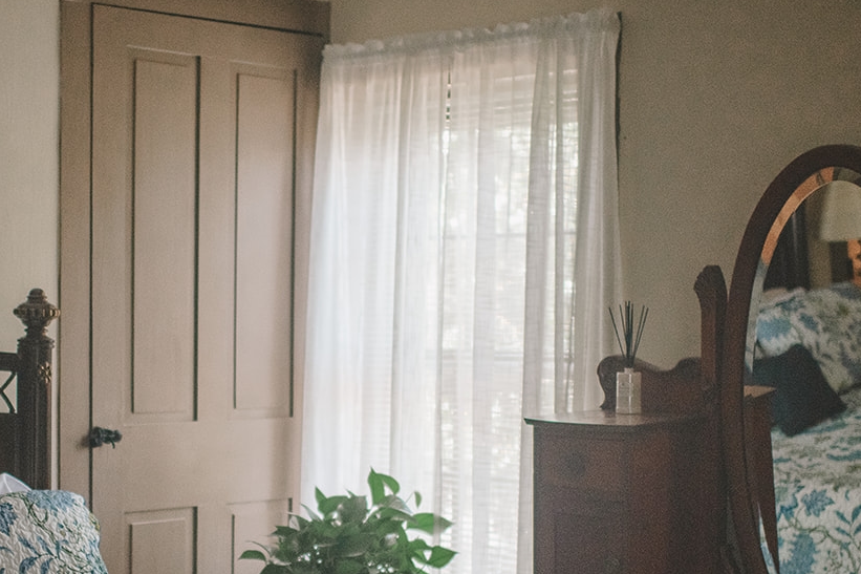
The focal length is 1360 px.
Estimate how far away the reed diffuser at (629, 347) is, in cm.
365.2
